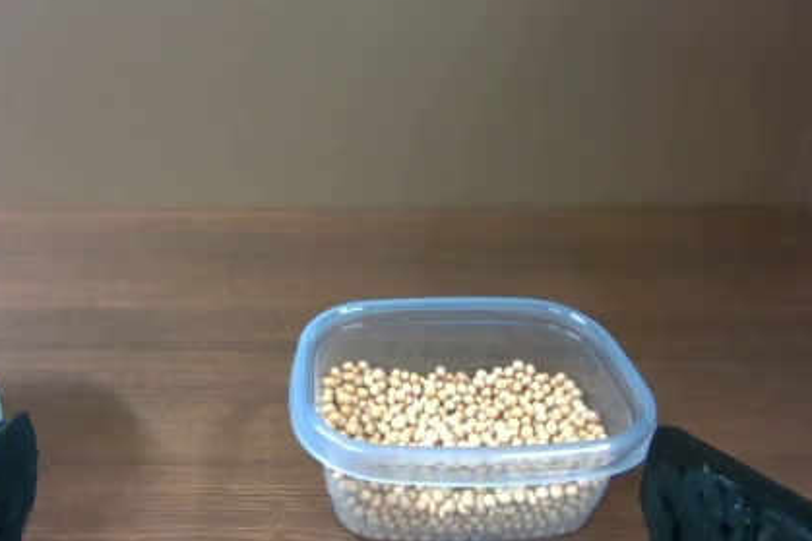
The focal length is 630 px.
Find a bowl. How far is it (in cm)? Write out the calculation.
Pixel: (508, 493)
Endpoints: (291, 419), (655, 419)
Size in the image = 655 - 291 = 364 px
True size ≈ 15.3 cm
Depth = focal length · true size / size in the image = 630 · 15.3 / 364 = 26.5 cm
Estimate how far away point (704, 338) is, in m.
0.439
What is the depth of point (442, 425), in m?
0.321
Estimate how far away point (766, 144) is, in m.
0.630
